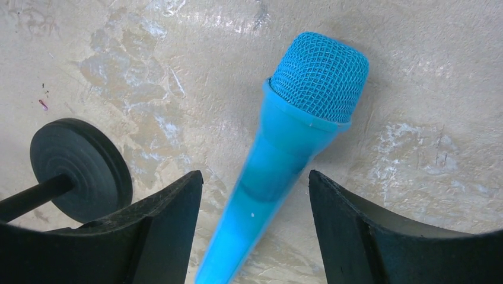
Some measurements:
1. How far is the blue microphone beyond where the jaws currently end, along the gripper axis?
1.4 cm
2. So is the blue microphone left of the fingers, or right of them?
Right
